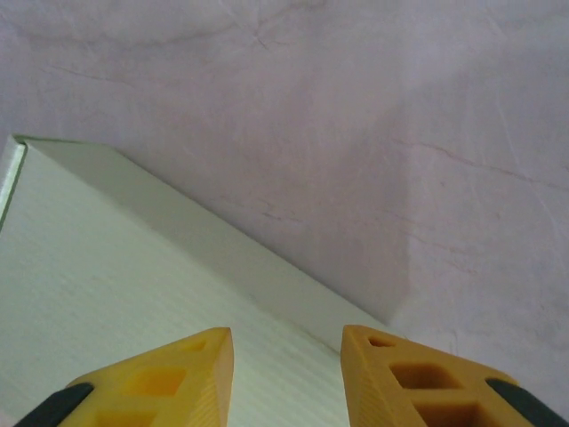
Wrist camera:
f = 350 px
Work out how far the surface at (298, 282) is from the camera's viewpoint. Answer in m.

0.13 metres from the camera.

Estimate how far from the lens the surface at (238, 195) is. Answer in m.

About 0.14 metres.

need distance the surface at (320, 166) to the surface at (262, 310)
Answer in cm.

6 centimetres

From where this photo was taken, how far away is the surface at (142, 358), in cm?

That's 7 centimetres.

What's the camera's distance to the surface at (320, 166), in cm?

Somewhere near 13 centimetres.

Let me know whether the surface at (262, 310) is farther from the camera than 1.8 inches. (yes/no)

yes

